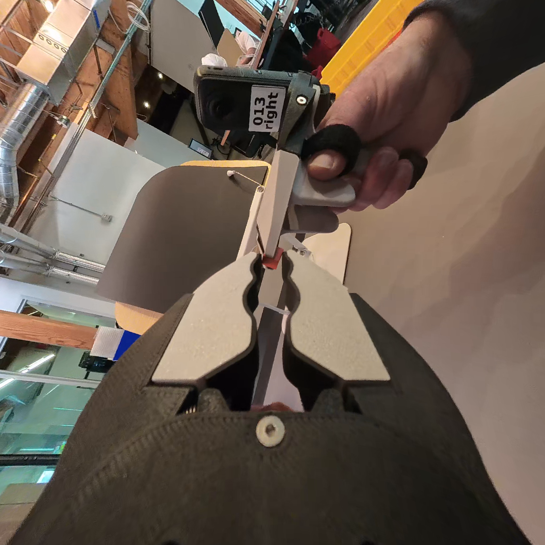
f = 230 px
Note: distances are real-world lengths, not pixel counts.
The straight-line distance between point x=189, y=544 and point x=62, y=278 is 4.82 m.
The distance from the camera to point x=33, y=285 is 3.03 m.
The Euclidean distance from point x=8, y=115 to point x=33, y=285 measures 1.96 m.
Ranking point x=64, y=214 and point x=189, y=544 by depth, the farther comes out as point x=64, y=214.
